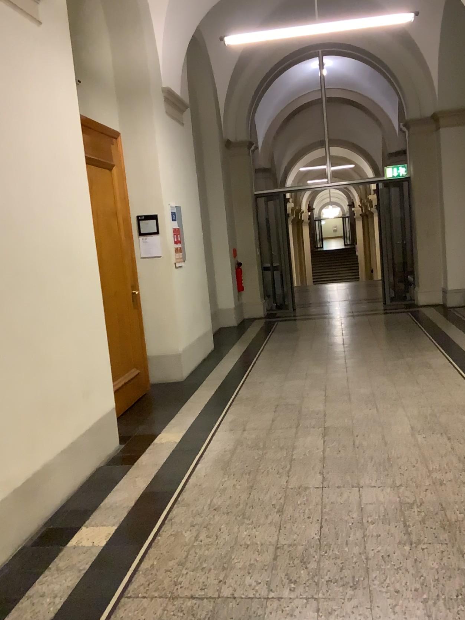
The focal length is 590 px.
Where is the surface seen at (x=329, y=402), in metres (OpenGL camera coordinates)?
(0.80, -0.75, -4.84)

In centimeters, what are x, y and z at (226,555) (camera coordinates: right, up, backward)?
(-2, -111, -270)

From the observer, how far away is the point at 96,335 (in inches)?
159

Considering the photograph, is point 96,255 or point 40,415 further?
point 96,255

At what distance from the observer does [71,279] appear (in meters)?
3.72

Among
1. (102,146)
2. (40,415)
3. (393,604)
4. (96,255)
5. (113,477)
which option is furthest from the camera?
(96,255)

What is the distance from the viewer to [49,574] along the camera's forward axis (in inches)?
105

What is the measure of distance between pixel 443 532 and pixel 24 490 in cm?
204

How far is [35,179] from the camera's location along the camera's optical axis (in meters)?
3.31

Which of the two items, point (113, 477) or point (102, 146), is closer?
point (113, 477)

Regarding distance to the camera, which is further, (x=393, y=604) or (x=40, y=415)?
(x=40, y=415)

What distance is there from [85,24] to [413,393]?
12.3 ft

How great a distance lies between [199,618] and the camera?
2.27 metres

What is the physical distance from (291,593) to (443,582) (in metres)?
0.60

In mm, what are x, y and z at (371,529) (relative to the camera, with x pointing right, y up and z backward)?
(651, -1030, -2779)

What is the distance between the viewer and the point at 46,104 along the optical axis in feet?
11.5

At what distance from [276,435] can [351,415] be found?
2.10ft

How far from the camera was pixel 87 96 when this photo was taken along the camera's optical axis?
4.18 meters

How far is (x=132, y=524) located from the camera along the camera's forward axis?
10.0 feet

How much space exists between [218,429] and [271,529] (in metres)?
1.59

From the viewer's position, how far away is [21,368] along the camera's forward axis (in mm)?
3077

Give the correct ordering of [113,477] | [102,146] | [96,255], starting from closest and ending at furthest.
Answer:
1. [113,477]
2. [102,146]
3. [96,255]

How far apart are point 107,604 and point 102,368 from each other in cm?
187
